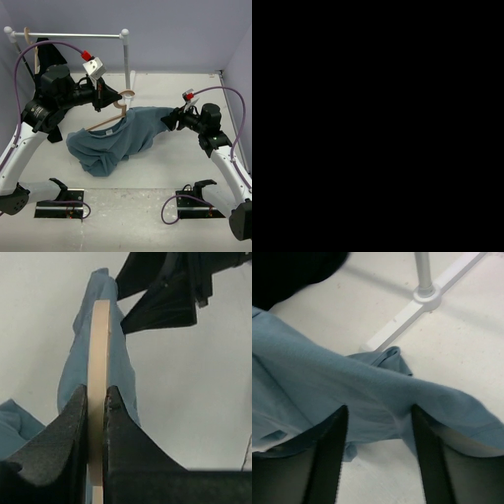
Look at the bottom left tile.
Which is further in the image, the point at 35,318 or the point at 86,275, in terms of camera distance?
the point at 86,275

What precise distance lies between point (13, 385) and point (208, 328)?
35.4cm

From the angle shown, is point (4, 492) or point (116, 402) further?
point (116, 402)

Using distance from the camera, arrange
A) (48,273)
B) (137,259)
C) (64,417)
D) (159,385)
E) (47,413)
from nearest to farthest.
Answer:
1. (64,417)
2. (137,259)
3. (47,413)
4. (159,385)
5. (48,273)

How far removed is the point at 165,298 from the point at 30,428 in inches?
11.27

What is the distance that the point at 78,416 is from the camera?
0.383ft

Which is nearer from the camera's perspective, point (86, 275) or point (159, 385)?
point (159, 385)

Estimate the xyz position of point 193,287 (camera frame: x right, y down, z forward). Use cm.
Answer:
(6.5, -8.8, 36.7)

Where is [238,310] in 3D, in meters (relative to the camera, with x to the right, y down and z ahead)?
(0.213, -0.129, 0.725)

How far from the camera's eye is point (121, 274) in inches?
16.16

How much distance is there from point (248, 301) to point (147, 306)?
422mm

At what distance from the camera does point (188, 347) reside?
67.1 centimetres

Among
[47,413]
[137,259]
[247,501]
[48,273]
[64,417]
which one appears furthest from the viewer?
[48,273]

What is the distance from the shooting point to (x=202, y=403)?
628mm

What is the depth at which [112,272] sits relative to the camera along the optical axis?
71.6 centimetres

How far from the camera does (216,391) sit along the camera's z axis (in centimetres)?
64.2

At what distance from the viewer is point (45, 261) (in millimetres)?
702

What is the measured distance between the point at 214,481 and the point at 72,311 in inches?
25.55

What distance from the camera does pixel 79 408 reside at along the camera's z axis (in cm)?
12.5

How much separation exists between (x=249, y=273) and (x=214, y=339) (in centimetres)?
19.2

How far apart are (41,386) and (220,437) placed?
0.288 m

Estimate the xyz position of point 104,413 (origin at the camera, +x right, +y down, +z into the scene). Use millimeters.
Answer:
(-7, 11, 120)

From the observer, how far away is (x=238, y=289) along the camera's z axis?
2.453 ft
